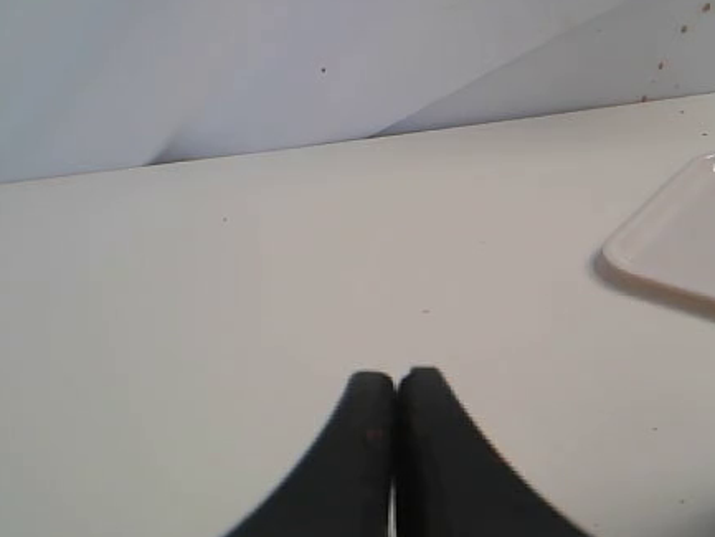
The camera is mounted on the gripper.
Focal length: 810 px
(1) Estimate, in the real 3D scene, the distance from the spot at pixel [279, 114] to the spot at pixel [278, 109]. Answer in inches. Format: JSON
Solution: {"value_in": 0.2}
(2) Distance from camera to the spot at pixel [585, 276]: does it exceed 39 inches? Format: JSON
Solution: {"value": false}
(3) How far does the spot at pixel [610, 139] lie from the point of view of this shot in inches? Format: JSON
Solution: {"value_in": 26.2}
